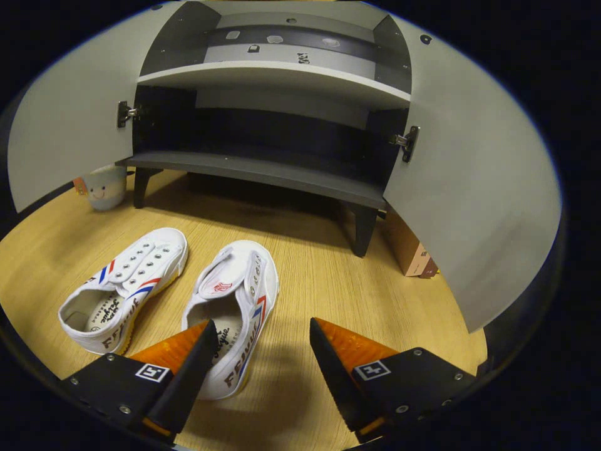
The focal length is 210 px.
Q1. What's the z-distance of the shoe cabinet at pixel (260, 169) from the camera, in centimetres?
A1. The depth is 28.7 centimetres.

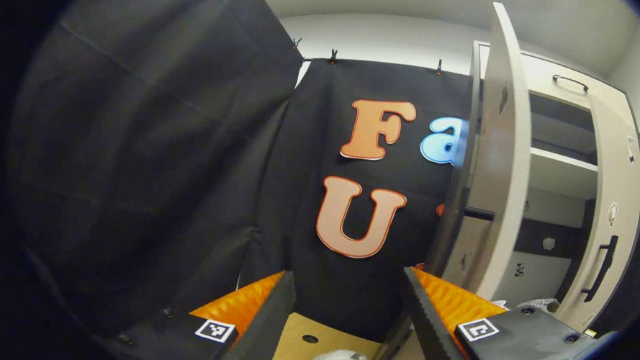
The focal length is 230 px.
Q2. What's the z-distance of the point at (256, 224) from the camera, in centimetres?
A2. The depth is 88.8 centimetres.

